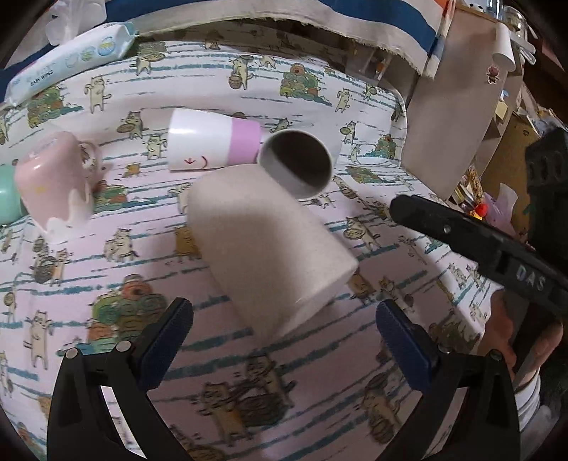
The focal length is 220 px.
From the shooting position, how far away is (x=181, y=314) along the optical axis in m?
0.09

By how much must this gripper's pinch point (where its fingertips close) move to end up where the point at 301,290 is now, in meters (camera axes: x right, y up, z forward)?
(0.009, 0.011, -0.035)

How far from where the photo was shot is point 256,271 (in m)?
0.11

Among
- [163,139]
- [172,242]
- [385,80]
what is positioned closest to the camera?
[172,242]

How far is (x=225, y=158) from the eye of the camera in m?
0.24

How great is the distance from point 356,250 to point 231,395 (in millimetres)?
175

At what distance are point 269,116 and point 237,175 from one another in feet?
0.76

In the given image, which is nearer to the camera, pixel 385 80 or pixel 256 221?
pixel 256 221

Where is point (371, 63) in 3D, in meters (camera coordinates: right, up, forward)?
(0.168, 0.331, 0.292)

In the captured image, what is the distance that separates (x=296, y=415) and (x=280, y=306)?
0.265 feet

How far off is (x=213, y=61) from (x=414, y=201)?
0.29m

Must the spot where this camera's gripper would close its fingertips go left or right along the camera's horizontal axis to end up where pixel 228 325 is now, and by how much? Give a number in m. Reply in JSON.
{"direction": "left", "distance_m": 0.037}

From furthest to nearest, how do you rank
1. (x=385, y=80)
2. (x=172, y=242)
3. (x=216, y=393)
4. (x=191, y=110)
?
1. (x=385, y=80)
2. (x=191, y=110)
3. (x=172, y=242)
4. (x=216, y=393)

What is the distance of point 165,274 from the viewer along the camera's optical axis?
153 millimetres

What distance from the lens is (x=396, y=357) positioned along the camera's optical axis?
0.08 metres

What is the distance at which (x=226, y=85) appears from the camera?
0.783ft

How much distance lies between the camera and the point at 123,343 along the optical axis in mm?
62

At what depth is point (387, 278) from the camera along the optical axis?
0.643ft

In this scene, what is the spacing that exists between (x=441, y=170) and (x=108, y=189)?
0.60 meters

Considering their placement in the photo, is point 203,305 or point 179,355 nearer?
point 179,355

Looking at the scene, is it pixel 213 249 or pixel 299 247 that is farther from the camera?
pixel 213 249

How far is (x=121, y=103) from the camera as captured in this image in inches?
7.10

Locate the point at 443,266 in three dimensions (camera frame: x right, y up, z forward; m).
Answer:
(0.216, -0.039, 0.233)

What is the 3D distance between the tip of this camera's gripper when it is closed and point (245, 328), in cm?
3.9

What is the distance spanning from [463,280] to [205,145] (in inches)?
14.75

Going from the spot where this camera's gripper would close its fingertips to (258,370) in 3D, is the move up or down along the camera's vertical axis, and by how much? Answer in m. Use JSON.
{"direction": "down", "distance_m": 0.051}

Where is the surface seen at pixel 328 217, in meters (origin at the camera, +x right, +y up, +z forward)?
(0.052, 0.022, 0.244)
